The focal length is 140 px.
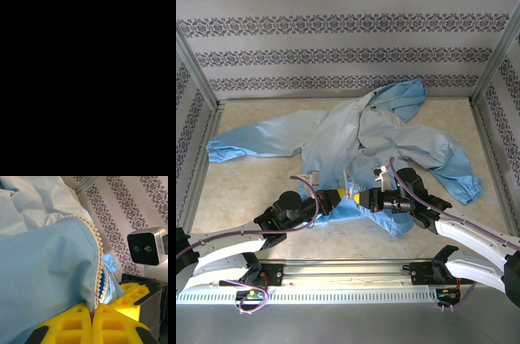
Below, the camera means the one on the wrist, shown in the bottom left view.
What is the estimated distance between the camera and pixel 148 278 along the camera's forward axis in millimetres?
172

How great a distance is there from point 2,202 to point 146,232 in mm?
239

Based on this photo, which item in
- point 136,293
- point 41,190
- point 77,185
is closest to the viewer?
point 136,293

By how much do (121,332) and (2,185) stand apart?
318mm

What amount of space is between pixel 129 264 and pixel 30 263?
65.8 centimetres

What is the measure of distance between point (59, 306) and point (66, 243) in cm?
3.9

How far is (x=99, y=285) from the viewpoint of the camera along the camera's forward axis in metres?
0.091

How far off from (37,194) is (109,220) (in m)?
0.471

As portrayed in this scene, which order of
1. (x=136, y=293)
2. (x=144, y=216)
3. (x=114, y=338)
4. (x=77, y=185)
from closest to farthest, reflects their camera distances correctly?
(x=114, y=338) < (x=136, y=293) < (x=144, y=216) < (x=77, y=185)

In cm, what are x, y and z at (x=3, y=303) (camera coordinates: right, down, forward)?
(-4.1, 2.2, 7.2)

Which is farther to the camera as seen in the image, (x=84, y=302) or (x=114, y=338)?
(x=84, y=302)

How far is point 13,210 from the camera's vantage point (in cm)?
26.2

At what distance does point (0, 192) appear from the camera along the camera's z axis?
0.245 meters

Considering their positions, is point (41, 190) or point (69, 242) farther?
point (41, 190)

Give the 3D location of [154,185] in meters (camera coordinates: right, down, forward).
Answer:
(0.324, -0.346, 0.622)

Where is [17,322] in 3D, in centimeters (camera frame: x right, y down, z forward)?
(-3.5, 3.3, 7.5)

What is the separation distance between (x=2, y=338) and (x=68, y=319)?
3.6 cm

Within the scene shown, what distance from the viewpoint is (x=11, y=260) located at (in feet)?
0.247

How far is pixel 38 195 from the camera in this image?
0.343 m

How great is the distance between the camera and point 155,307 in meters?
0.132

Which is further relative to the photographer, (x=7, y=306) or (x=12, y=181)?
(x=12, y=181)

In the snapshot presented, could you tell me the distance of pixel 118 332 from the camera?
0.196 ft

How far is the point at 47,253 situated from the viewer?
0.082 metres
